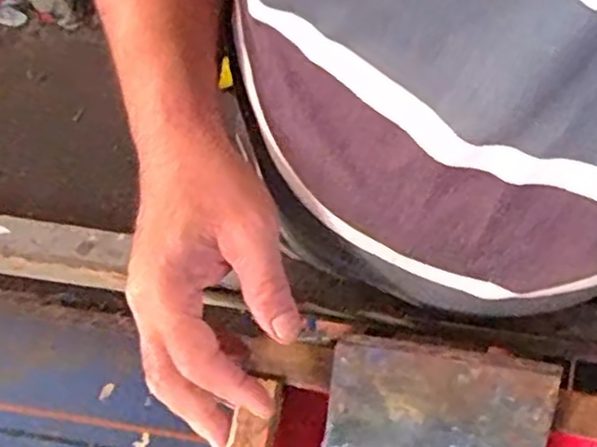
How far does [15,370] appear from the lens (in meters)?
0.486

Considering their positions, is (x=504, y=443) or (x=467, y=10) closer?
(x=467, y=10)

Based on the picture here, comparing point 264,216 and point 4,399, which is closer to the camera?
point 264,216

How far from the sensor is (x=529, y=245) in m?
0.348

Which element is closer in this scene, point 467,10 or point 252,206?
point 467,10

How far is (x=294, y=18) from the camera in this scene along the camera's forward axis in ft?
1.077

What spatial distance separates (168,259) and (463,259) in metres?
0.151

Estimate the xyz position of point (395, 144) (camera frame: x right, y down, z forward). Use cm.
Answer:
(4.6, -3.8, 33.5)

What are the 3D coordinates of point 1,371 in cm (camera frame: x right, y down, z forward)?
(-19.0, 9.6, 48.7)

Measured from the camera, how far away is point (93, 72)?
5.057ft

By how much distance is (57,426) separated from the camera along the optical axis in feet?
1.523

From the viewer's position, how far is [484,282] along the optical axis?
381 mm

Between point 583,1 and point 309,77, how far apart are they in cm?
14.0

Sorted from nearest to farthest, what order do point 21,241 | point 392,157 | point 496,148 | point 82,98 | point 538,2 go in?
point 538,2 → point 496,148 → point 392,157 → point 21,241 → point 82,98

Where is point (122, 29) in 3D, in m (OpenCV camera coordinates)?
(-0.094, -0.106, 0.405)

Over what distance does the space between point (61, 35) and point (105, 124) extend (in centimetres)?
25.3

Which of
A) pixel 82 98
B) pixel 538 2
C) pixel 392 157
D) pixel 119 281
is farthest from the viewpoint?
pixel 82 98

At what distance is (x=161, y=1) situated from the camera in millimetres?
399

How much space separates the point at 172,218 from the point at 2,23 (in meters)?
1.435

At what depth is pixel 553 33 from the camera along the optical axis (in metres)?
0.258

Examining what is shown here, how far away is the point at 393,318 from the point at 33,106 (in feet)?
4.265

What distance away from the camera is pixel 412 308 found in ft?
1.443

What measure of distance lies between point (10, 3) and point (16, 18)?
1.40 inches
